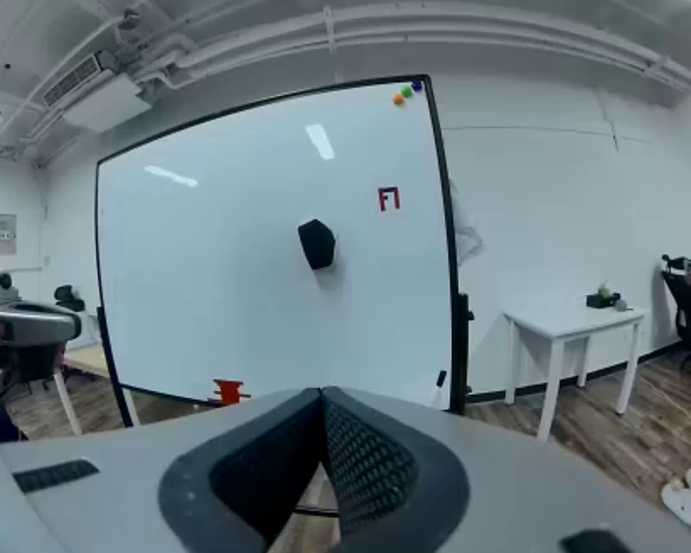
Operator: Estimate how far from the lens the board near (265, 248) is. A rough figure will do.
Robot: I'd estimate 64 centimeters.
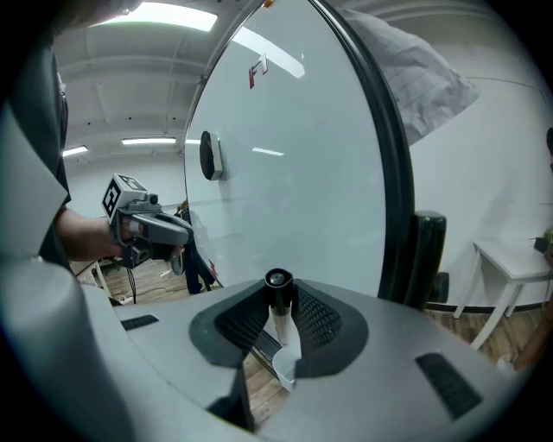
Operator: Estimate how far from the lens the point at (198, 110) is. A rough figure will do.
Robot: I'd estimate 46 centimeters.
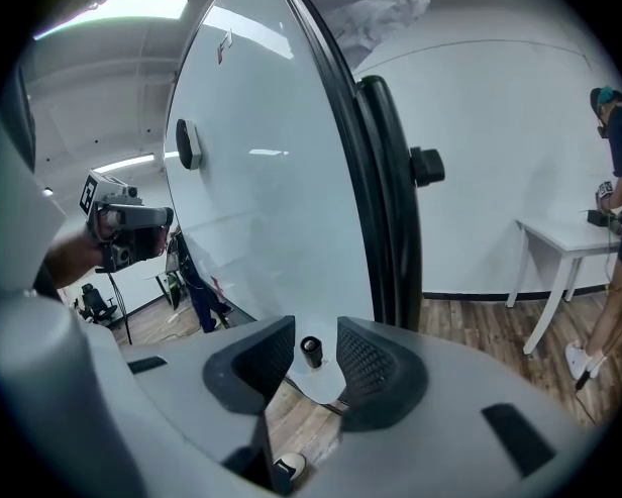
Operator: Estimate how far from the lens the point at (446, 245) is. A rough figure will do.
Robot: I'd estimate 102 centimeters.
